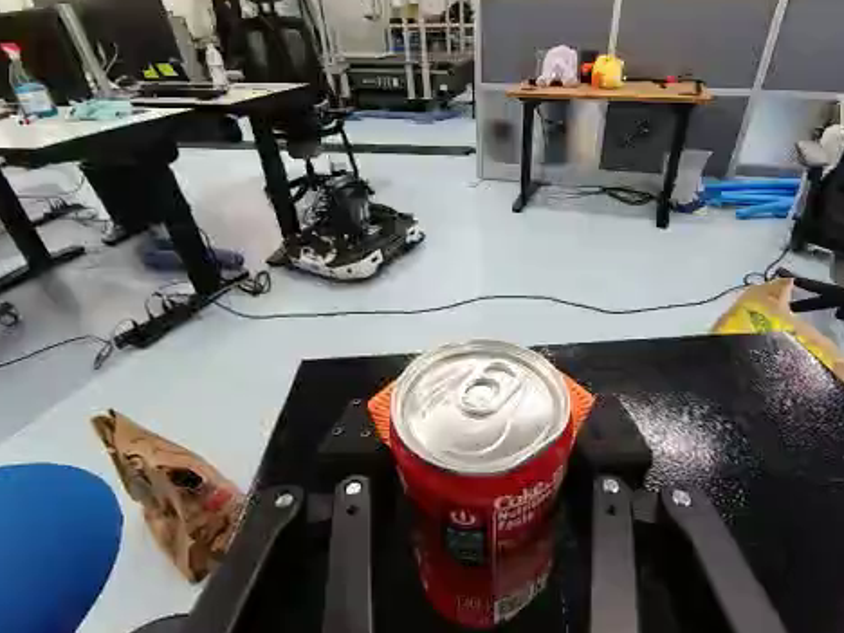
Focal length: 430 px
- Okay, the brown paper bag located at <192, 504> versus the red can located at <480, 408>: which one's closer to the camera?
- The red can.
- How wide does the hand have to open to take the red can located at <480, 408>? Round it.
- Probably around 5 centimeters.
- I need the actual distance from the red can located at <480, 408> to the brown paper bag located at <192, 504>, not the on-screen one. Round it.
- Just about 100 centimeters.
